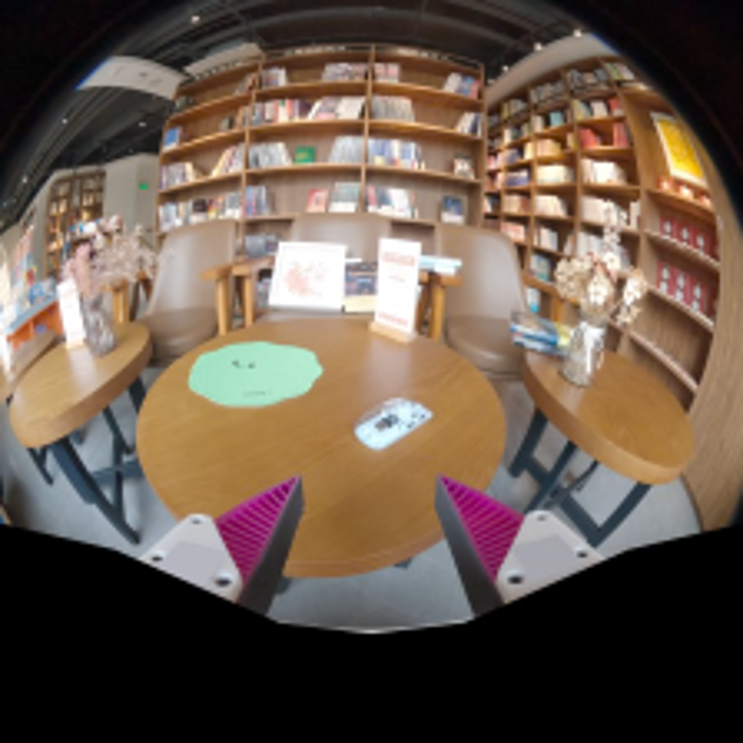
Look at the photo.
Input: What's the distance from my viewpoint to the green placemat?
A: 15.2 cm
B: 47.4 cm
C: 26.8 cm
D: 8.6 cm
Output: B: 47.4 cm
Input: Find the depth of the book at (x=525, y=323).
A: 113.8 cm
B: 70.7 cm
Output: B: 70.7 cm
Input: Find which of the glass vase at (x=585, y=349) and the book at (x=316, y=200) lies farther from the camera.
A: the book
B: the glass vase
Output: A: the book
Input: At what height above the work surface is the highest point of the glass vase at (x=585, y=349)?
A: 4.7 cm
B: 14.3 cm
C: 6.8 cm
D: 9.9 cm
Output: B: 14.3 cm
